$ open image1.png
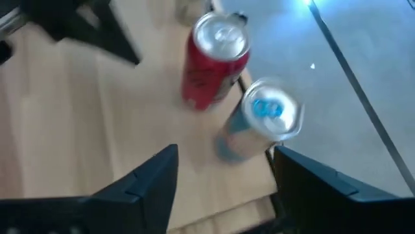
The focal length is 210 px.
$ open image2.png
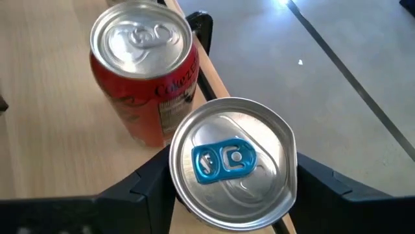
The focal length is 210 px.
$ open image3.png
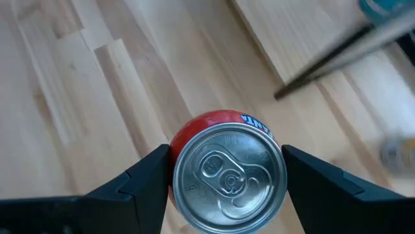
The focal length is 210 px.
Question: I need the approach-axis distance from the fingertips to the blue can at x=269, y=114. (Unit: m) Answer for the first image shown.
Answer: 0.058 meters along the approach axis.

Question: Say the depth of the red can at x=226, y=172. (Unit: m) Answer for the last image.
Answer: The red can at x=226, y=172 sits about 0.093 meters away.

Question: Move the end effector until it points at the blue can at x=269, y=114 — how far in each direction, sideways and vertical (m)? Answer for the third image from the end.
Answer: Translate 0.034 meters to the right and 0.001 meters up.

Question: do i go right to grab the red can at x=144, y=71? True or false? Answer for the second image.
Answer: false

